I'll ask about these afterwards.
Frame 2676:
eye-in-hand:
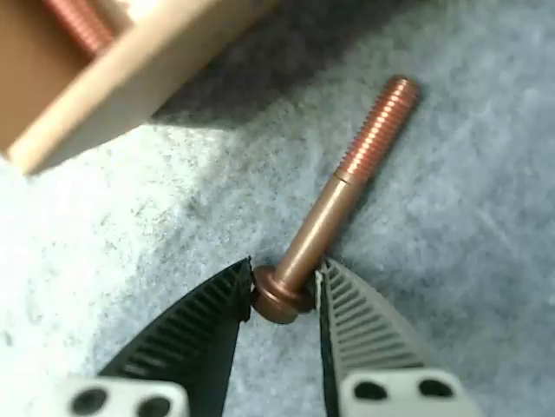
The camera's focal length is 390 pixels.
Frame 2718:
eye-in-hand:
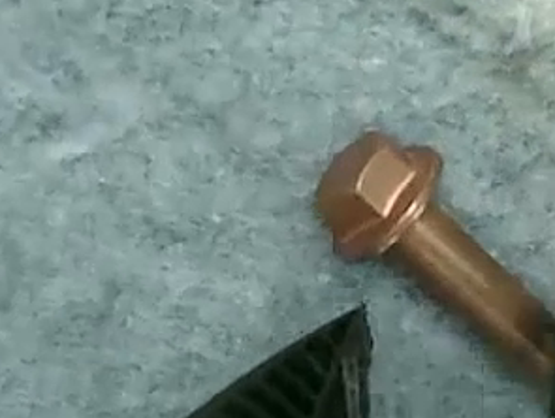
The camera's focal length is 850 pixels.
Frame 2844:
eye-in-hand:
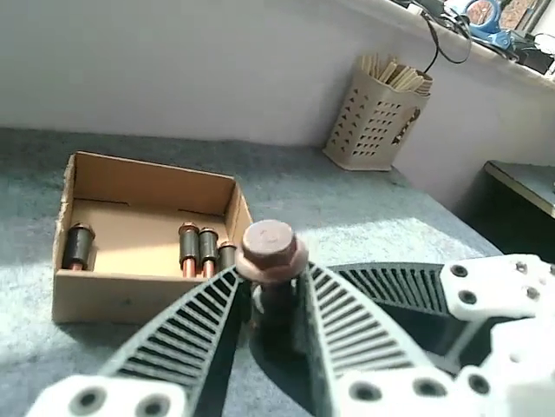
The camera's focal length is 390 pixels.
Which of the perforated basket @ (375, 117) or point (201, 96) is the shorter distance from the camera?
point (201, 96)
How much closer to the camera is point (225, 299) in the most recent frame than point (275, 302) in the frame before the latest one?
3.1 centimeters
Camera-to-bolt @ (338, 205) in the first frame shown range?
around 11.2 centimeters
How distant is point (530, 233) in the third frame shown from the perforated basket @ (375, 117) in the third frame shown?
around 93.2 centimeters
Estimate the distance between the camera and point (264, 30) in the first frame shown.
around 10.3 centimeters
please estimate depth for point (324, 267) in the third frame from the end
around 11.5 centimeters
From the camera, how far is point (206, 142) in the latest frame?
around 58.0 centimeters
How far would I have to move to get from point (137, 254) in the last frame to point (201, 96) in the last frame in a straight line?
around 27.1 centimeters
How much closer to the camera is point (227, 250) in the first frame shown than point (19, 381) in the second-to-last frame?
2.9 centimeters
